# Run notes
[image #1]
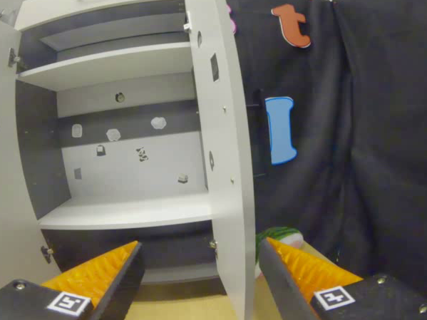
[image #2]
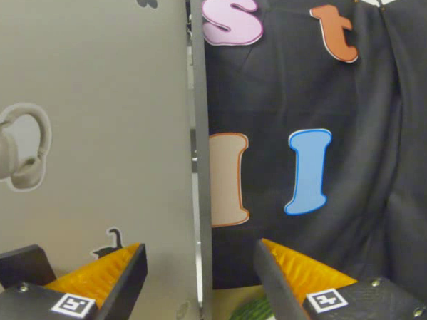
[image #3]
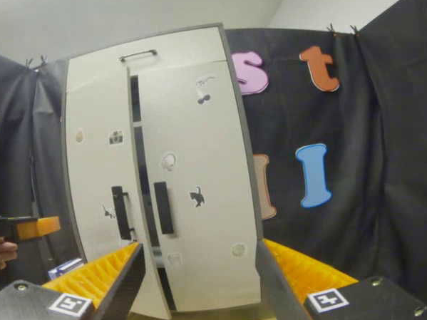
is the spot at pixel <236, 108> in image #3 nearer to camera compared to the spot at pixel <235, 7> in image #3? Yes
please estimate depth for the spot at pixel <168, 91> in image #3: About 58.1 centimeters
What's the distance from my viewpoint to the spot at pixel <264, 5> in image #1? About 83.5 centimeters
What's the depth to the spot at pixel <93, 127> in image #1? About 70.5 centimeters
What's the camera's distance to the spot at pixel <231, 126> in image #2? About 63.6 centimeters
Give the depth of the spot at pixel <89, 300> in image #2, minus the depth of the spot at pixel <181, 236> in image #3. -48.0 centimeters
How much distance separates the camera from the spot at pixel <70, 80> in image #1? About 55.1 centimeters
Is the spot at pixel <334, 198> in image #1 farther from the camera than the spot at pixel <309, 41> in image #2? Yes
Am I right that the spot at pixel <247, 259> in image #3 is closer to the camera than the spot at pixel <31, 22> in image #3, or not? Yes
